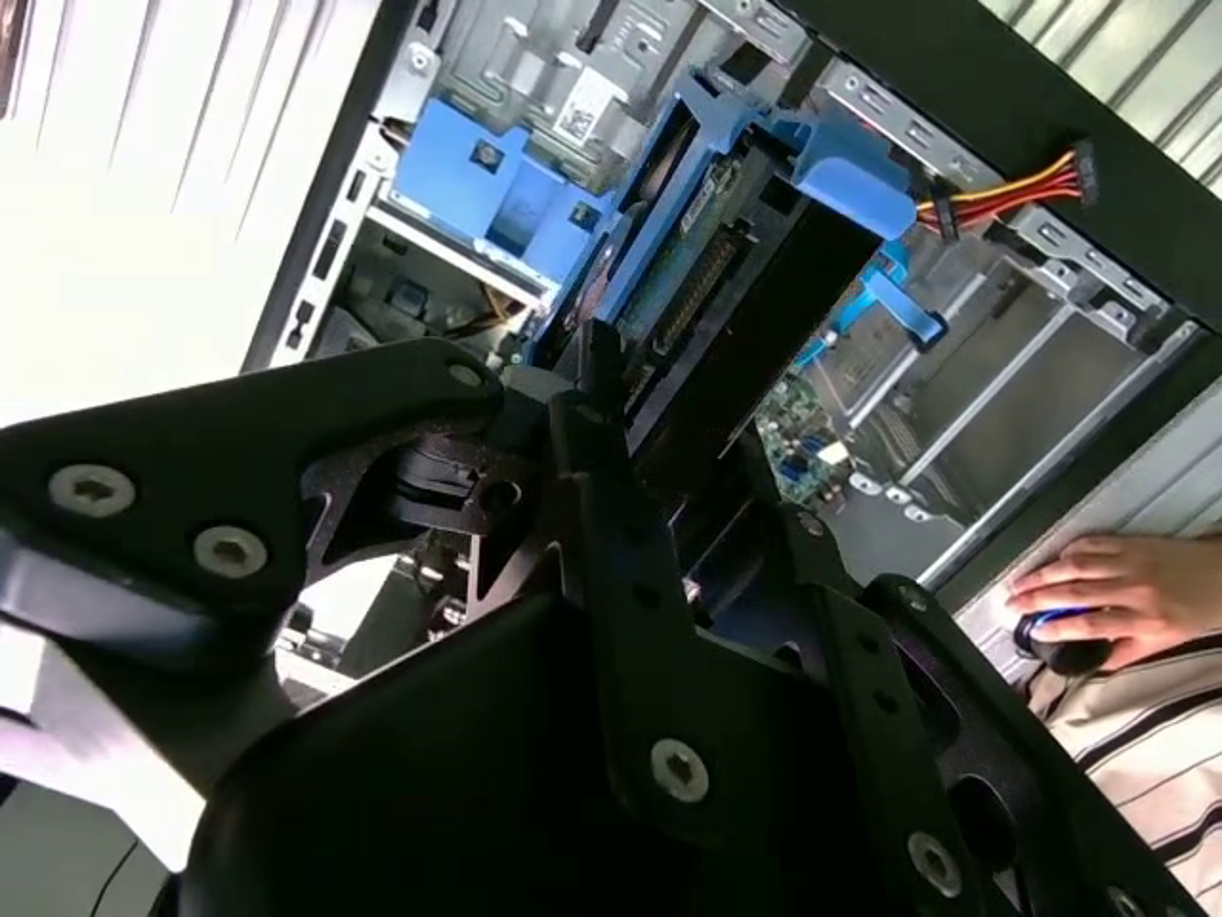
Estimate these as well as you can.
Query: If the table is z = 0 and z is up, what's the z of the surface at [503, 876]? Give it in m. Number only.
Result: 0.43
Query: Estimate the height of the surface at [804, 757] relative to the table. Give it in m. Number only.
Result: 0.42
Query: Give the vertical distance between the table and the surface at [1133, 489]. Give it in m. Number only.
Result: 0.00
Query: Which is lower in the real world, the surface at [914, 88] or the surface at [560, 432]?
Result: surface at [914, 88]
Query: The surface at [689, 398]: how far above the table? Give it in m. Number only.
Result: 0.35
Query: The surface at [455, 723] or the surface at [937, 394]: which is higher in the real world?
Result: surface at [455, 723]
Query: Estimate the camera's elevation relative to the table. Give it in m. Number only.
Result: 0.47
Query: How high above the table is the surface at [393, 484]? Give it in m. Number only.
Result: 0.38
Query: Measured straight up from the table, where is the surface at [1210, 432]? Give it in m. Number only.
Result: 0.00
